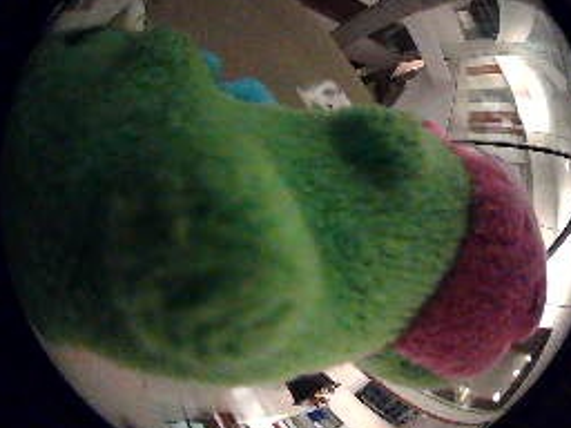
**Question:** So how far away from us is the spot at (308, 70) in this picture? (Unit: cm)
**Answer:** 23.2 centimetres

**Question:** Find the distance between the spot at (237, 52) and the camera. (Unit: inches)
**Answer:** 7.0 inches

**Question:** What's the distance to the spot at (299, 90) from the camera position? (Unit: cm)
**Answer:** 23.8 centimetres

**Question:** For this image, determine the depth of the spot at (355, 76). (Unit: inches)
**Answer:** 10.9 inches

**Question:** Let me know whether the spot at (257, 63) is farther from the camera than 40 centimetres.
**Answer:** no

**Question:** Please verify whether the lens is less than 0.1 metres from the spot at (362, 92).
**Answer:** no

